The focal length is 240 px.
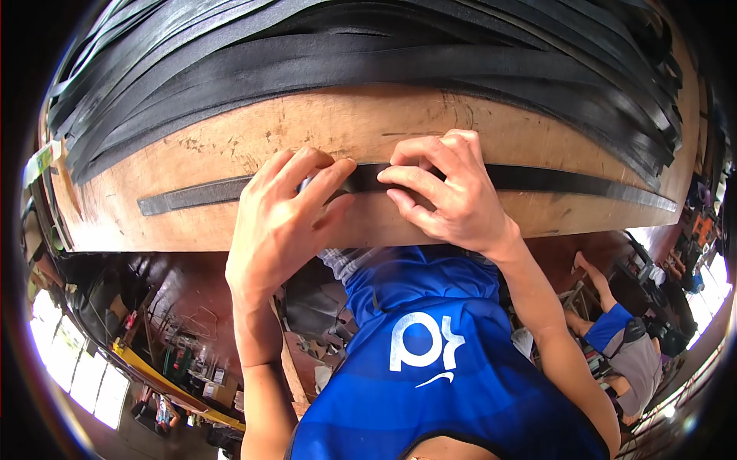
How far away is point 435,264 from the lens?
1.317 ft

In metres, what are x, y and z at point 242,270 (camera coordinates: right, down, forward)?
(-0.113, 0.032, 0.168)

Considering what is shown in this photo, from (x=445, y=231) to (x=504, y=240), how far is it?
6.8 cm

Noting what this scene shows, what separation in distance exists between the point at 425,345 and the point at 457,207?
19.6cm

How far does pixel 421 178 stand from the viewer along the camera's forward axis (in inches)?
7.28

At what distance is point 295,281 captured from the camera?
49.41 inches

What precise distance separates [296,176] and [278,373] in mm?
302

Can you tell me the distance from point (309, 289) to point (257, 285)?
1162 millimetres

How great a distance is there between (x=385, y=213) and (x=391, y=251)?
18.1 centimetres

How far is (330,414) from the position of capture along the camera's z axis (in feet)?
0.59

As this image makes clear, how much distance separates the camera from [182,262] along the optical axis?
131.1cm

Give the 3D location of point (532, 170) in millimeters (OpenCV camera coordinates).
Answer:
(180, -72, 235)

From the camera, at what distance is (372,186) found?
0.23 meters

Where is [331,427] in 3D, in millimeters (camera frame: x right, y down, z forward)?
(-49, 191, 166)

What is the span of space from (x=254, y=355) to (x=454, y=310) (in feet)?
0.96

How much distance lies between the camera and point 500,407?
0.17 metres

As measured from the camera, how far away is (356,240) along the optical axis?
0.28 metres

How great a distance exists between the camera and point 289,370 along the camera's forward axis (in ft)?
3.01
